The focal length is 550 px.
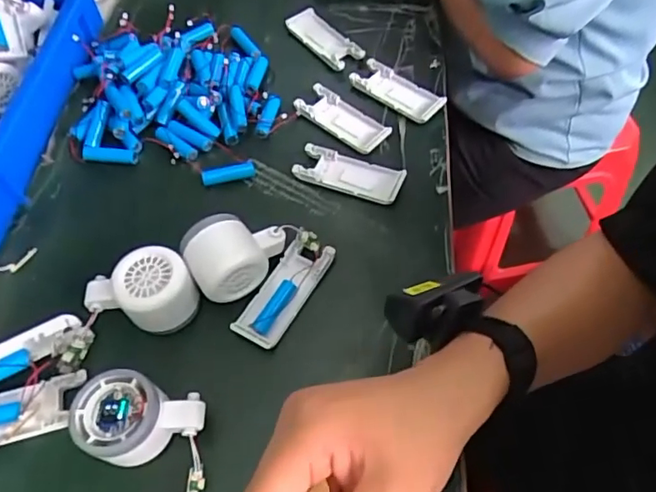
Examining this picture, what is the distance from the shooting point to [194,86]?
589 millimetres

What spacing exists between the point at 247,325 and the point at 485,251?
771 millimetres

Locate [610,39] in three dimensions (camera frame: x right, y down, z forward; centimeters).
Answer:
(32.9, -24.0, 61.8)

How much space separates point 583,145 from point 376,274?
0.44m

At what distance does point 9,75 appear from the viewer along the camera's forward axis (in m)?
0.59

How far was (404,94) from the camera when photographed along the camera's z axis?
0.59 metres

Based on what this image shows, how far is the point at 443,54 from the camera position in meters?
0.65

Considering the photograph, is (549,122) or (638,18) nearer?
(638,18)

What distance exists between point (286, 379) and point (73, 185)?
0.29 m

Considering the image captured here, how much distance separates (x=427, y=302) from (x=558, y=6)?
1.095 feet

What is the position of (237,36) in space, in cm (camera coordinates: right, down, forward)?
(-10.3, -24.1, 63.8)

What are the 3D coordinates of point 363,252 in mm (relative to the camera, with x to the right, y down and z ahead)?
(32, 6, 490)

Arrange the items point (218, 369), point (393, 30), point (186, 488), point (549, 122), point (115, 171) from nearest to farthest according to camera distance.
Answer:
point (186, 488)
point (218, 369)
point (115, 171)
point (393, 30)
point (549, 122)

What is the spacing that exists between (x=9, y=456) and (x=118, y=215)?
0.734ft

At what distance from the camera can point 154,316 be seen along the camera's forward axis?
0.44 meters

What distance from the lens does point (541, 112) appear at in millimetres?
703

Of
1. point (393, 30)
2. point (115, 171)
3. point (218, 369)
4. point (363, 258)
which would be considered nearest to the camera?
point (218, 369)

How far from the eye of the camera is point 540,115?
27.80 inches

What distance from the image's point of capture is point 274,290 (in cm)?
48.1

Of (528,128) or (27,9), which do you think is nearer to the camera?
(27,9)

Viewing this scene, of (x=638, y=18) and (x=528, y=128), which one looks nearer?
(x=638, y=18)

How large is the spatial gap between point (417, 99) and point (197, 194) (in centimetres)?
24.8

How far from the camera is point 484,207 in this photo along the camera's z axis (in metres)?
0.81
